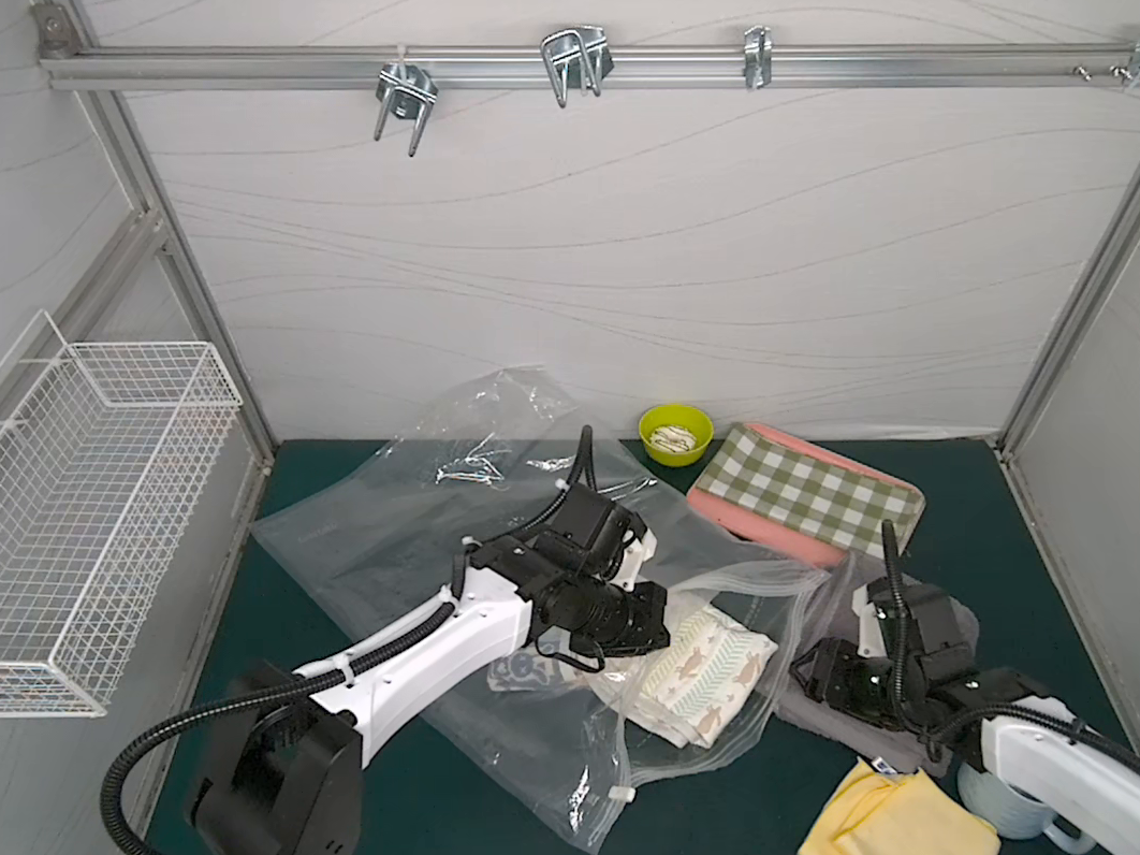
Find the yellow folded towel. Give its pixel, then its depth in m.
(908, 848), 0.840 m
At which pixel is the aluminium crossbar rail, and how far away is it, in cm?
(66, 67), 78.4 cm
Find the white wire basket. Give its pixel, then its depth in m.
(23, 571), 0.697 m
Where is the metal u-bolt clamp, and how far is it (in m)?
(404, 88), 0.802 m
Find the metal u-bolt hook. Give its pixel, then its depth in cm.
(573, 58), 78.8 cm
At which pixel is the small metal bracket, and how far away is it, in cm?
(757, 62), 79.5 cm
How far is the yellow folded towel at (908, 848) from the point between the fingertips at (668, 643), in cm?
33.6
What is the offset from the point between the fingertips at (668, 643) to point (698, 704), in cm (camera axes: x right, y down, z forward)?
4.0, 8.0, 6.4
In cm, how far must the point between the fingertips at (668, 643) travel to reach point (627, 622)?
11.0
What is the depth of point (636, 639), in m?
0.752
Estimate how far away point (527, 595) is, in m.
0.604
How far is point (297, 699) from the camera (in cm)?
48.5
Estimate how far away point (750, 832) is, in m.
0.861
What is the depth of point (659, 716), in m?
0.920
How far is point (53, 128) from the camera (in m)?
0.792
